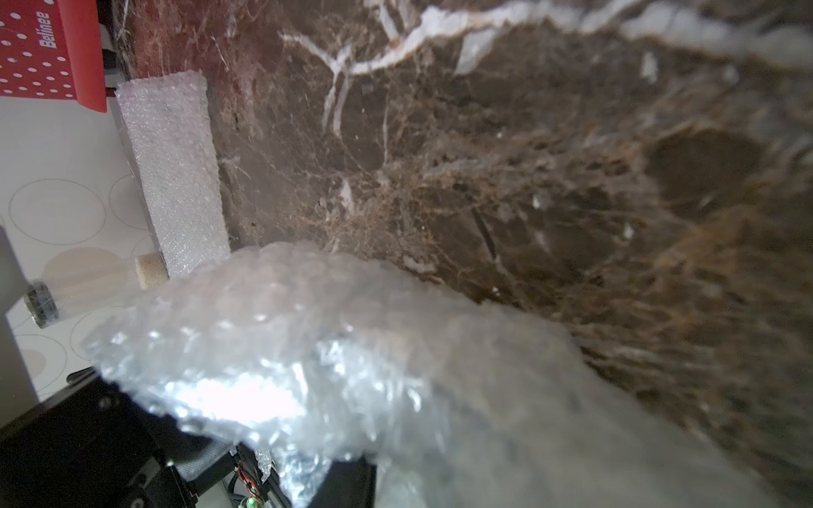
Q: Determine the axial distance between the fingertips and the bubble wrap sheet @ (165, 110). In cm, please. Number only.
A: 20.9
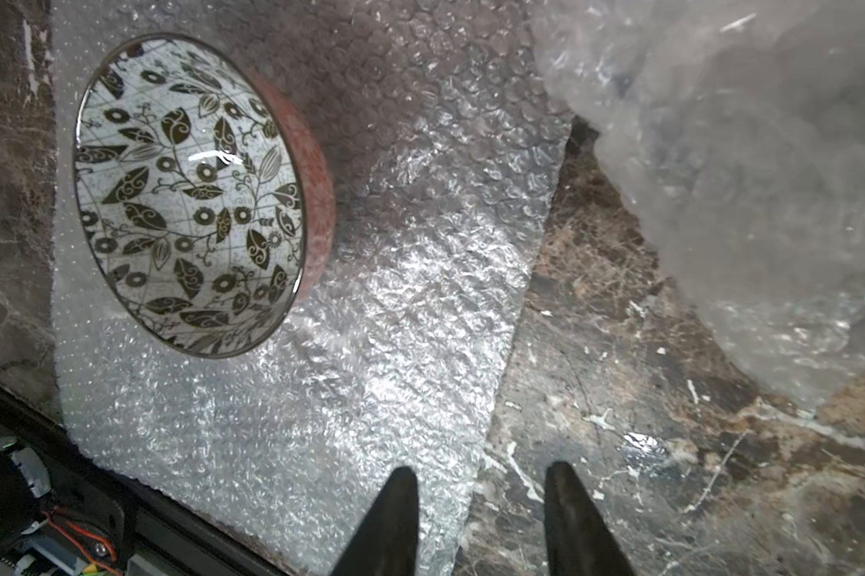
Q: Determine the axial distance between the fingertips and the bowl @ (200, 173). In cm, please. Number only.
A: 13.9
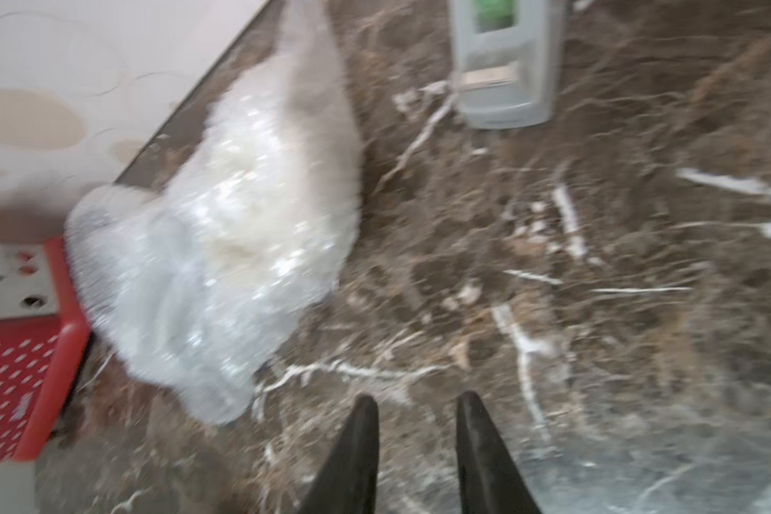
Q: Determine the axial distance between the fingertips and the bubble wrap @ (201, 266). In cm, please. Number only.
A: 14.5
